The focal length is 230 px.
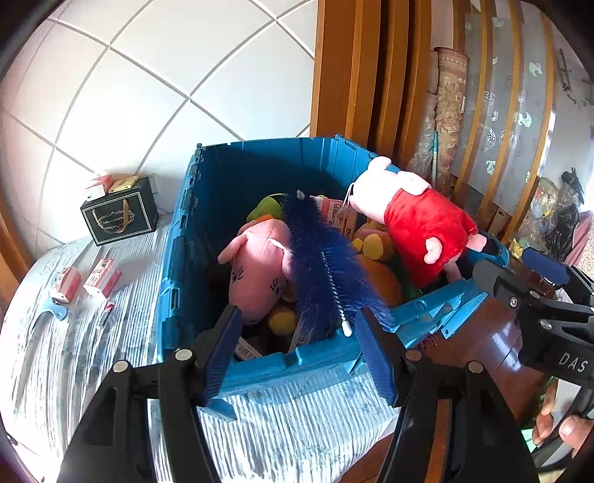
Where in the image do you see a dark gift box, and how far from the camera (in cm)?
[118, 217], 61.4 cm

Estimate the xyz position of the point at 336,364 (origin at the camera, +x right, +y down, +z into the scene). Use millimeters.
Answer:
(30, 84, 151)

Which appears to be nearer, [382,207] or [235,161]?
[382,207]

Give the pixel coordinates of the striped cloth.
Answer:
[80, 365]

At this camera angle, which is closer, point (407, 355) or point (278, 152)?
point (407, 355)

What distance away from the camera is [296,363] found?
5.38 inches

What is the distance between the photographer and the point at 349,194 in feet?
1.081

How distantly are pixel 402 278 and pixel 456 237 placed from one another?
9.2 cm

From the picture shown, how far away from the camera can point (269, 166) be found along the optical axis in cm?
60.6

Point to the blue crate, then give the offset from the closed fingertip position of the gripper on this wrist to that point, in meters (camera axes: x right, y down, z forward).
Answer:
(319,362), offset (0.016, 0.041, 0.010)

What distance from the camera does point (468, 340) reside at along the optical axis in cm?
113.7

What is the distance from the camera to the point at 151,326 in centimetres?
43.6

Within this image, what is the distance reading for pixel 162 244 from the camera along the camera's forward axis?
0.663m

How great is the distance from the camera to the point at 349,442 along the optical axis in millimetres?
286

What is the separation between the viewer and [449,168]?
94.7 cm

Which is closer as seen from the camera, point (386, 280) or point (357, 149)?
point (386, 280)

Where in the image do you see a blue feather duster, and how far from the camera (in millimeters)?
(326, 274), 187 millimeters

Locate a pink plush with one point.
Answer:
(260, 267)

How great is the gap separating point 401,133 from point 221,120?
2.397 feet

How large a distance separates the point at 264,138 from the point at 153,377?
2.824 feet

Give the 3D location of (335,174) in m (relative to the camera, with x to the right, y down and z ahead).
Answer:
(0.116, -0.222, 0.626)

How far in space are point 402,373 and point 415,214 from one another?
205mm
